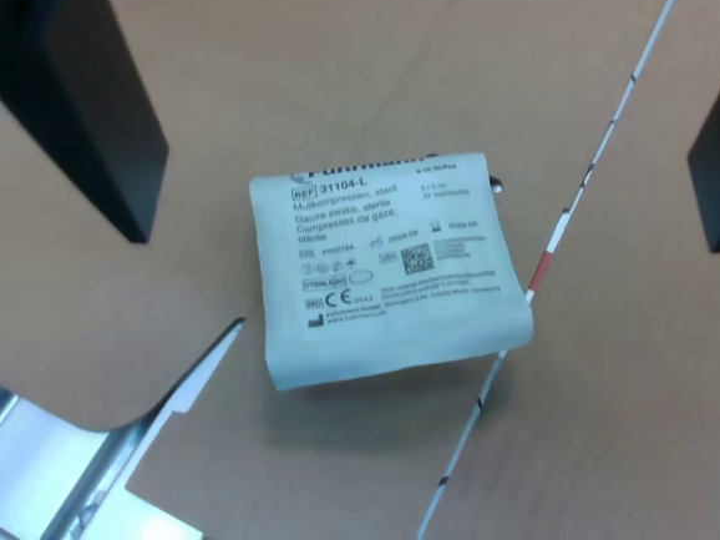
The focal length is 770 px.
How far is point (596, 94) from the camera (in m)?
0.27
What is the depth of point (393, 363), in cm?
20.0
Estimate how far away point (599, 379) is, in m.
0.23
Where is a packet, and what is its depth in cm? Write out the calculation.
Location: (389, 268)
Opposite edges: (263, 285), (508, 255)
Span in the image = sqrt((508 - 263)^2 + (285 - 255)^2) = 247 px
Actual span ≈ 6.9 cm
Distance from the camera = focal length * actual span / span in the image = 770 * 6.9 / 247 = 21.5 cm
